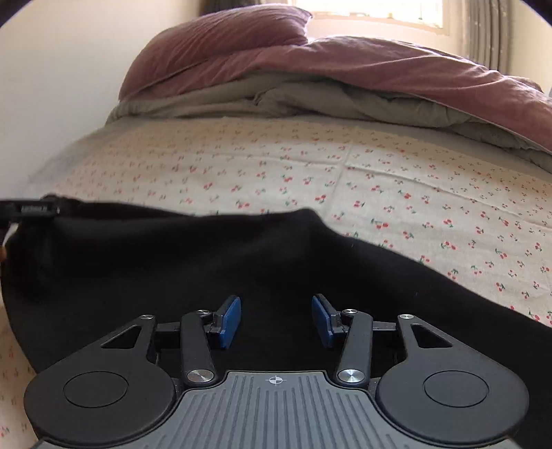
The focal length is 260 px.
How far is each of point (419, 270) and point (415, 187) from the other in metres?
0.158

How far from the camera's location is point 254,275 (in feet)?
0.609

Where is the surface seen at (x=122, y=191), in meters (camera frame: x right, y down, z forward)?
(-0.229, -0.068, 0.328)

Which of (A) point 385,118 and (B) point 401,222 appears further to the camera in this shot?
(A) point 385,118

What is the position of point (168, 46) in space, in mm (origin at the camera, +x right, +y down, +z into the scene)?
(-335, -589, 581)

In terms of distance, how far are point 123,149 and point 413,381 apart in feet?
1.923

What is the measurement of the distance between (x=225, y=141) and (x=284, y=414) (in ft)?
1.414

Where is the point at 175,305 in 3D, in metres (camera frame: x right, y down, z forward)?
(-0.068, 0.045, 0.160)

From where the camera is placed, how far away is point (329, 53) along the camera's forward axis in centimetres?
45.6

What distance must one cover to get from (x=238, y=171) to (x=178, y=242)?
15.9 cm

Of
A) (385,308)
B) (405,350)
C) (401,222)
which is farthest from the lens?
(401,222)

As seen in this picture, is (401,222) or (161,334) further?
(401,222)

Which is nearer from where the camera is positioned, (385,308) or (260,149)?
(385,308)

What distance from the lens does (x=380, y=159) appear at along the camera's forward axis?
0.335 m

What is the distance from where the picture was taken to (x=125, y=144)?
18.81 inches

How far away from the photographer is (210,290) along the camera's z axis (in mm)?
178

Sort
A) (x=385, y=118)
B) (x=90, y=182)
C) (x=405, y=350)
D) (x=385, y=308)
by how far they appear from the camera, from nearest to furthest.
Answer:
(x=405, y=350) < (x=385, y=308) < (x=90, y=182) < (x=385, y=118)

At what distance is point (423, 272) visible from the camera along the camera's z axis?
0.164 meters

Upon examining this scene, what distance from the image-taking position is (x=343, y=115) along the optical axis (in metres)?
0.494

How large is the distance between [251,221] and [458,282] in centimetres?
18.5

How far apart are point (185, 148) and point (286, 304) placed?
35.5 cm

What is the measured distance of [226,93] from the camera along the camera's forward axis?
1.857ft

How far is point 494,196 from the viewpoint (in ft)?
0.892
